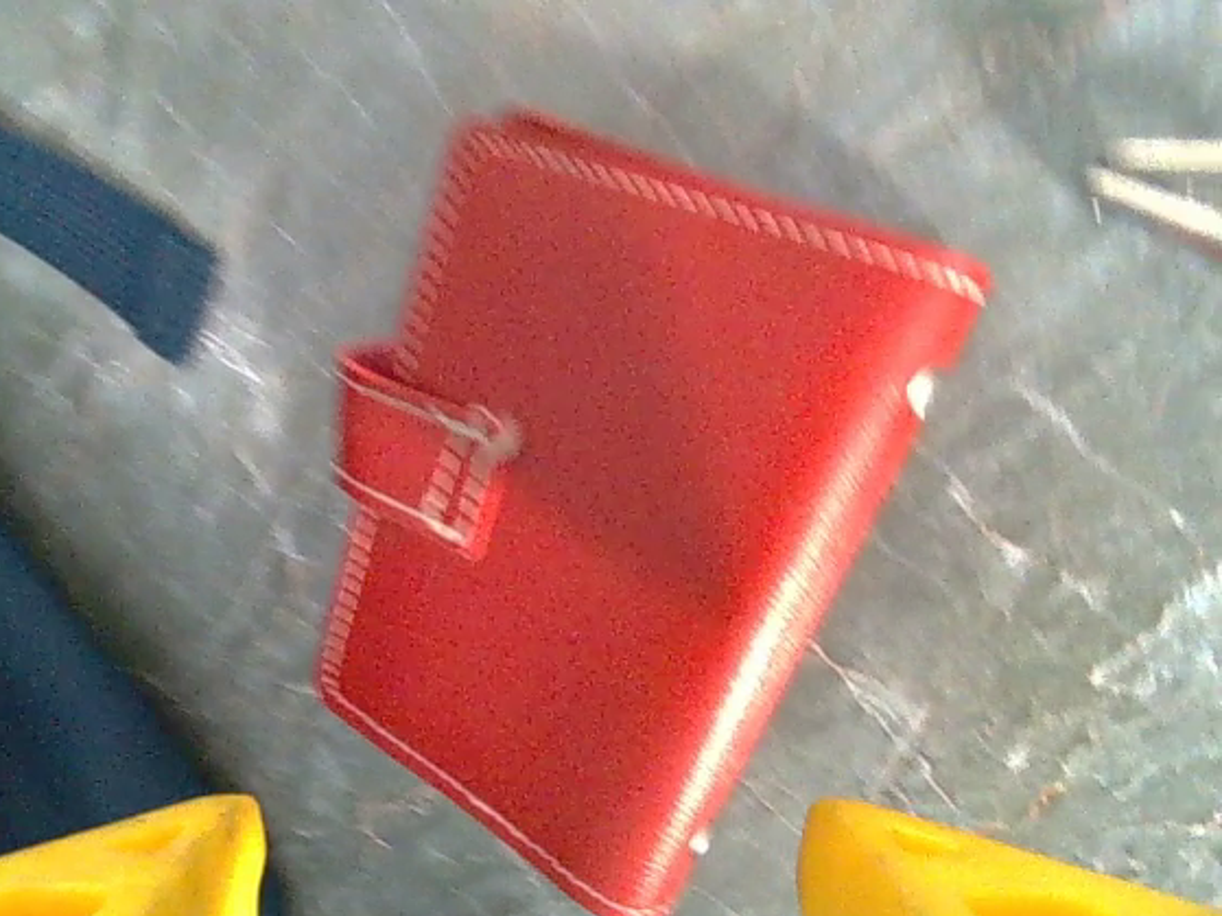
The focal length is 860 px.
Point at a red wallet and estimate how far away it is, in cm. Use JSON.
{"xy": [632, 503], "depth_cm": 11.9}
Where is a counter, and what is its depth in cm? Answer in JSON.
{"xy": [1070, 547], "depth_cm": 11.0}
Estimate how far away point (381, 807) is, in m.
0.169
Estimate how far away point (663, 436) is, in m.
0.116
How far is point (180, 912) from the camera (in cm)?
7.3
